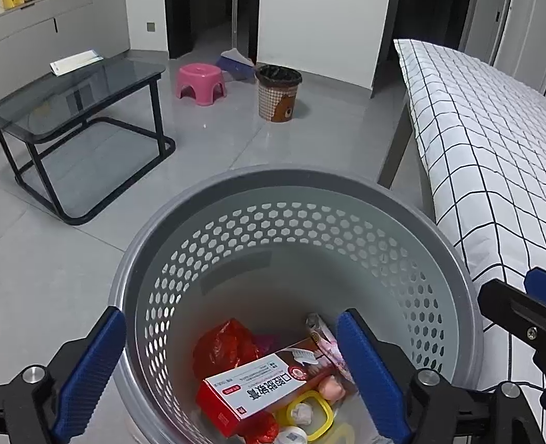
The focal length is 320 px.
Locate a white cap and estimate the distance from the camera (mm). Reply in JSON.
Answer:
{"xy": [292, 440], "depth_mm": 307}

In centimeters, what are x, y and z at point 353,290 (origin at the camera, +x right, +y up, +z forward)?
(9.2, -7.6, 34.3)

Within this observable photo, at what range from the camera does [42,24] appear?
4.716 ft

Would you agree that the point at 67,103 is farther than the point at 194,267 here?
Yes

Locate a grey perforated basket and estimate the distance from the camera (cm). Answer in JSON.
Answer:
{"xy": [284, 212], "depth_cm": 31.0}

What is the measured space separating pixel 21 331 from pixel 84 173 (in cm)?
81.4

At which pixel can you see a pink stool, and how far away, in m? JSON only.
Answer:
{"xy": [201, 80], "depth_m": 1.734}

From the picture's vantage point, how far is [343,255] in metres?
0.330

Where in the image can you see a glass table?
[77, 98]

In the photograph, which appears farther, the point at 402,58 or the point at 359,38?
the point at 359,38

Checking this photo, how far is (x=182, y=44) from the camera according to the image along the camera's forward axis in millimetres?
2465

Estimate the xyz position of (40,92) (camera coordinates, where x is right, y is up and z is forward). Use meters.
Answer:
(-0.993, 0.581, 1.024)

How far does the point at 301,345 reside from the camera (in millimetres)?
369

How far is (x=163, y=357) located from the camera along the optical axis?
0.758 feet

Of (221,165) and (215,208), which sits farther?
(221,165)

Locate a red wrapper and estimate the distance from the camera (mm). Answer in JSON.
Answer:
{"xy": [227, 342], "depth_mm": 314}

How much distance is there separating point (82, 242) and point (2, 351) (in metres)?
0.525

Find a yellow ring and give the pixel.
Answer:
(310,409)

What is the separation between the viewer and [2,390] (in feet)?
0.161

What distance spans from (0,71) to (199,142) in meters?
1.483

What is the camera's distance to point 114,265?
1011mm

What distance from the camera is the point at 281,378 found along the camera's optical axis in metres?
0.296

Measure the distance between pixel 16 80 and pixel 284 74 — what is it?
1.786 m
